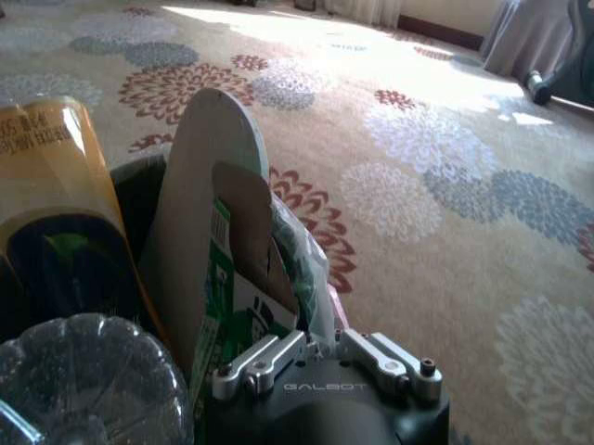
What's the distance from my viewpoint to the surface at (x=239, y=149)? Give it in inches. 7.0 inches, roughly.
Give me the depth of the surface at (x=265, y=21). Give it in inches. Looks like 90.9 inches.
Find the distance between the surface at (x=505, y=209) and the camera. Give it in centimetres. 104.6 centimetres or so.
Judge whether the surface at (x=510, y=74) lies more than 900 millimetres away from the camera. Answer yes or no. yes
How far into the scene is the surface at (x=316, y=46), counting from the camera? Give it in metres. 2.032 metres.
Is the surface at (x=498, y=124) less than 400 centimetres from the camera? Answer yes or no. yes
